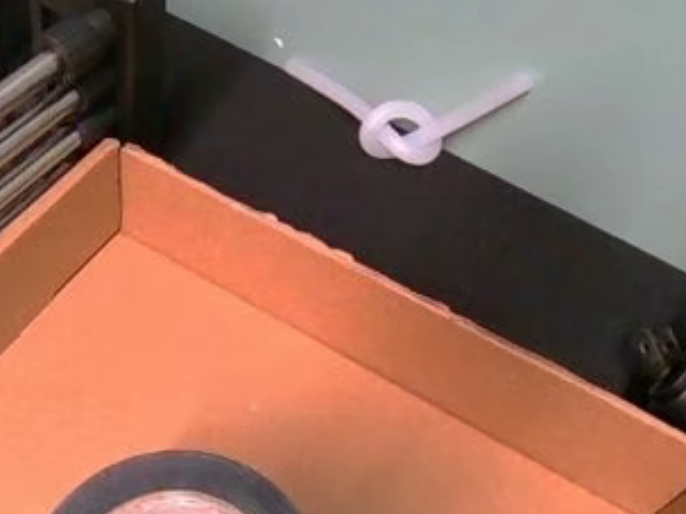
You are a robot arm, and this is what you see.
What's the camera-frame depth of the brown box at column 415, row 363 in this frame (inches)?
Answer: 10.5 in
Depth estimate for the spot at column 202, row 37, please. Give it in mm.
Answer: 374 mm
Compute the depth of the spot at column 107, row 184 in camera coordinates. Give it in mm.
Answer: 271 mm
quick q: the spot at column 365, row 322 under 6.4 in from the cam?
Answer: Nope
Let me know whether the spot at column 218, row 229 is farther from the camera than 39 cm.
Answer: Nope
